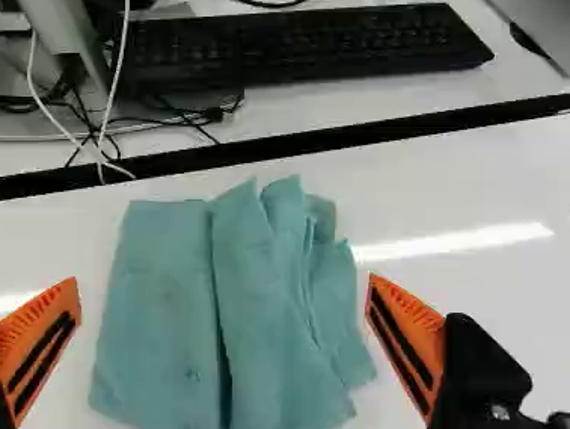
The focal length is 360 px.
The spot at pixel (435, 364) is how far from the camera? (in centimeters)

It's 13.4 cm away.

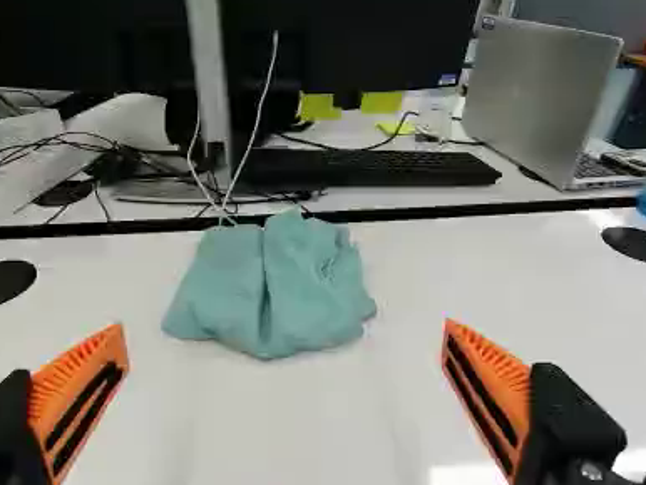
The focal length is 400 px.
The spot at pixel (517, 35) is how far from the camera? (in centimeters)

It's 71.5 cm away.

